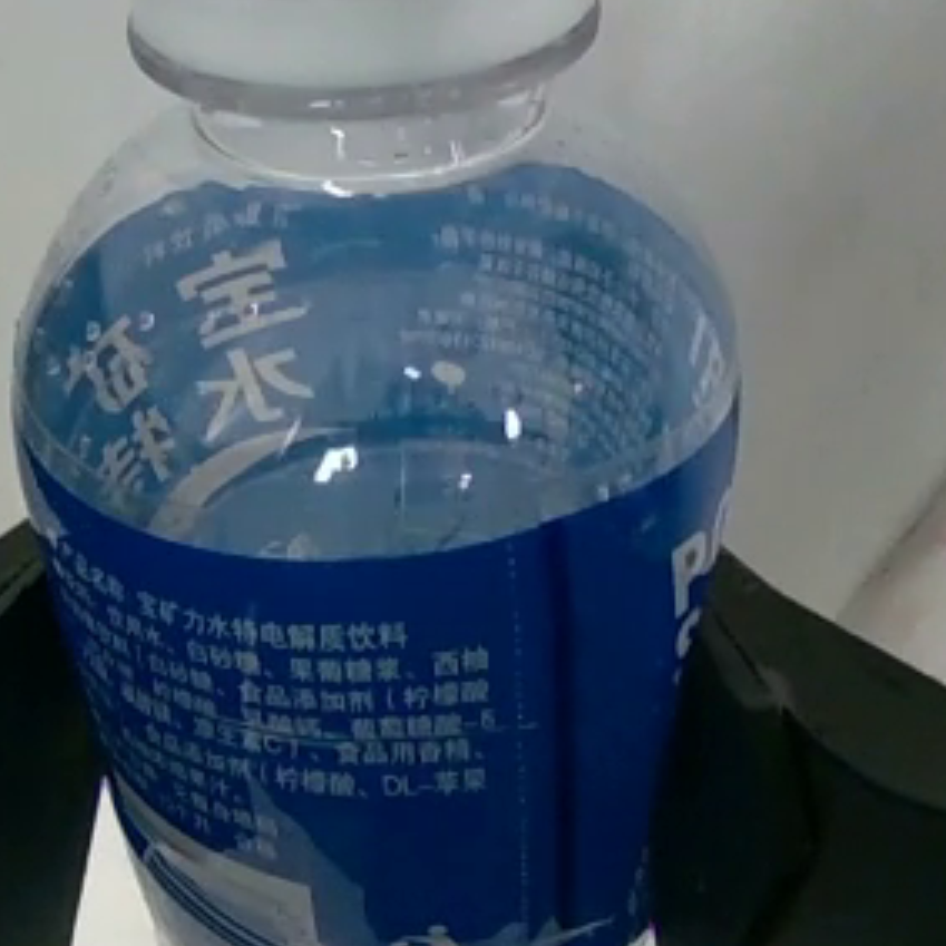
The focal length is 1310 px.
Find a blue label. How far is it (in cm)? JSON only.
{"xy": [386, 757], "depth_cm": 9.2}
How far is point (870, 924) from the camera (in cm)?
5.9
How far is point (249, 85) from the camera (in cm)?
8.9
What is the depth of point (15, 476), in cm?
22.2
